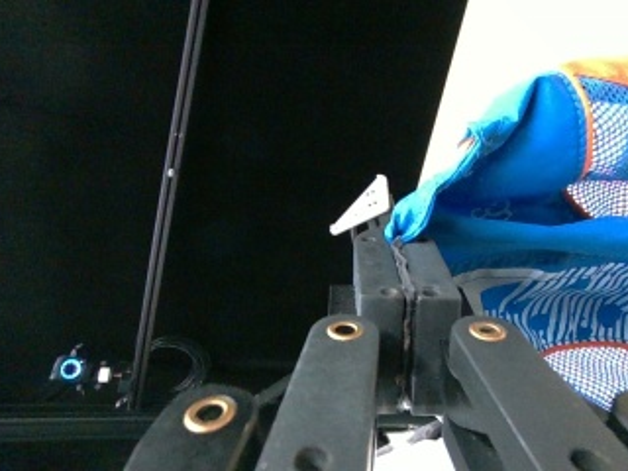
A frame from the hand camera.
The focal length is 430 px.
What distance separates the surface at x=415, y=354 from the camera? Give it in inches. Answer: 3.3 inches
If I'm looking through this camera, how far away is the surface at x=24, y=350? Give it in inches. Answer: 49.8 inches
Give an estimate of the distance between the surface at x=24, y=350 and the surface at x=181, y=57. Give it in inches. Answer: 36.1 inches
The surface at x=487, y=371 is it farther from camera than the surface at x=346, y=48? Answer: no
